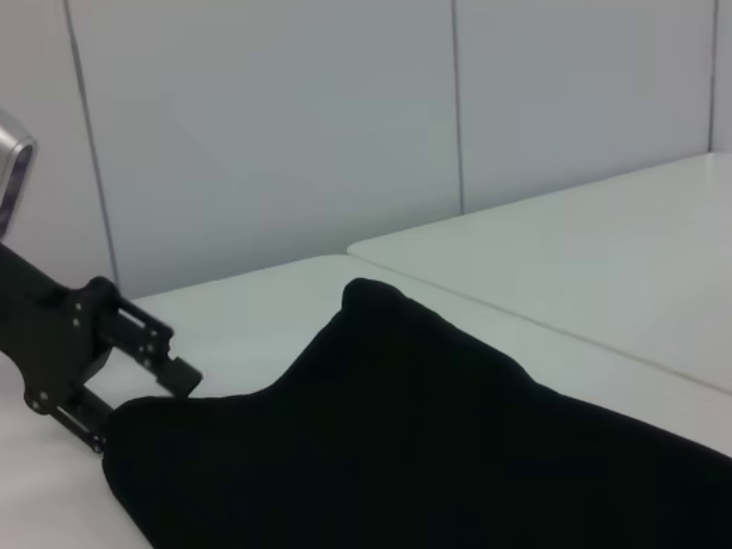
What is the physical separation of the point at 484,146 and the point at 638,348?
47.8 centimetres

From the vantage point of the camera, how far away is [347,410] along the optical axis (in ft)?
1.669

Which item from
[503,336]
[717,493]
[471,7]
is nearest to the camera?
[717,493]

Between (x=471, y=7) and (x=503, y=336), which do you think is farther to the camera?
(x=471, y=7)

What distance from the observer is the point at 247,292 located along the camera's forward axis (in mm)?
781

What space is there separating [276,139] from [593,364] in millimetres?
446

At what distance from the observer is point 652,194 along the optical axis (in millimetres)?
998

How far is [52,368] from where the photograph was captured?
0.483 m

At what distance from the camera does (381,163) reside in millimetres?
944

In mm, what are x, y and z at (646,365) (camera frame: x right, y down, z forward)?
(178, 58, 548)

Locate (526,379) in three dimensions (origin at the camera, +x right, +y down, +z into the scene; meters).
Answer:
(0.098, 0.064, 0.523)

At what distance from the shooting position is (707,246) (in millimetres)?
782

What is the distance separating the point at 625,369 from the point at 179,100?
0.496 m

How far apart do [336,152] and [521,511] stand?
579mm

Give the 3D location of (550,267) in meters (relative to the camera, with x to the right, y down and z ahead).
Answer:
(0.164, -0.006, 0.765)

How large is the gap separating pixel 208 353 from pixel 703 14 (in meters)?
0.825

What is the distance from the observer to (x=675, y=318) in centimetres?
62.1

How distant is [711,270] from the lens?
0.715 meters

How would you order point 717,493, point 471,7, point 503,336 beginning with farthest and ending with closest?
point 471,7, point 503,336, point 717,493

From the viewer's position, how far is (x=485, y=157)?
1.010 m

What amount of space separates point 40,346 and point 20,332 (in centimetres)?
1.4

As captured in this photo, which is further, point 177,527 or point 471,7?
point 471,7

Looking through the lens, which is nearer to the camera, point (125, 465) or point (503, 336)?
point (125, 465)
